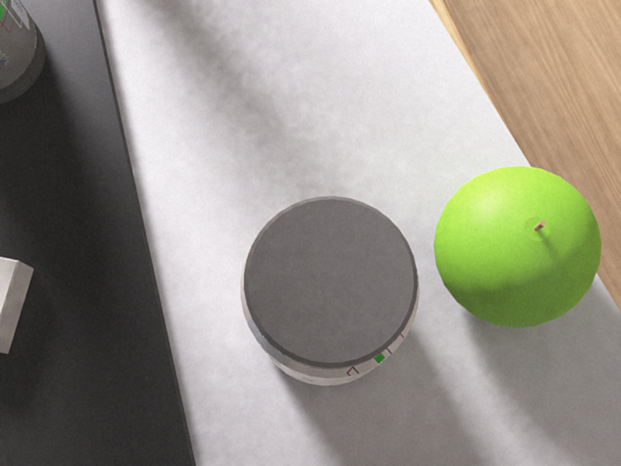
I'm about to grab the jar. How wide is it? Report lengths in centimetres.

7.7 centimeters

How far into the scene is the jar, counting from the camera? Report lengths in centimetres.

30.9 centimeters

